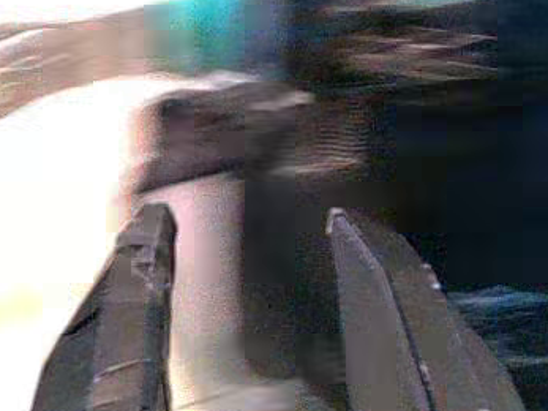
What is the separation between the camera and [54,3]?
0.20m

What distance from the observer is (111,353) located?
7.2 centimetres

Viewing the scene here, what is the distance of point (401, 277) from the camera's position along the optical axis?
8.6 centimetres

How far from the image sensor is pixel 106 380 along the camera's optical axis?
0.07 meters

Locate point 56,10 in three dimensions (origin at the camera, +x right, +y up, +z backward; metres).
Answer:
(-0.074, 0.067, -0.205)

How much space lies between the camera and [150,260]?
0.291 feet

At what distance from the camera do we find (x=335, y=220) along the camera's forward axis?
0.336 ft

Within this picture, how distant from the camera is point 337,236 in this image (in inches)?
4.03

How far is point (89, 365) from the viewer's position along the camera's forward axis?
0.07 m

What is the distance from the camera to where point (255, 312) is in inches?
34.80
